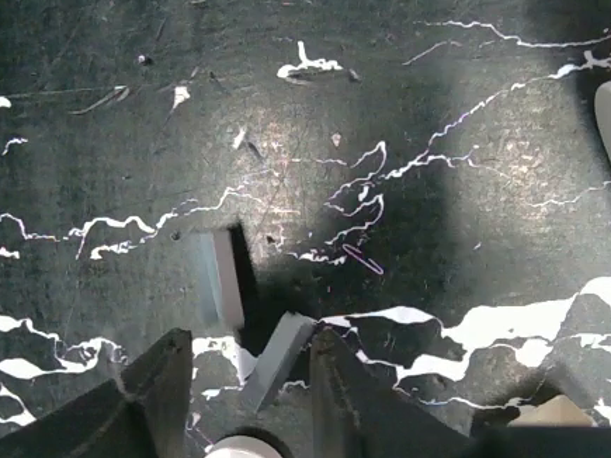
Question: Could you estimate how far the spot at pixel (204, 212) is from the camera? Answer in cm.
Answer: The depth is 16.6 centimeters.

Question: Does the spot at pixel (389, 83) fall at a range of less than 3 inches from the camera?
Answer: No

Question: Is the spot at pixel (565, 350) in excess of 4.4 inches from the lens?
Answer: Yes

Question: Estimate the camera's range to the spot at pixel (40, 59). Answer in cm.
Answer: Somewhere near 16.9 centimeters.

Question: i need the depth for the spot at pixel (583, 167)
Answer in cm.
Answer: Roughly 14.7 centimeters from the viewpoint.

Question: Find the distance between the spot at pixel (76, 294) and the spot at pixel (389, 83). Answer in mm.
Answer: Best guess: 107 millimeters.

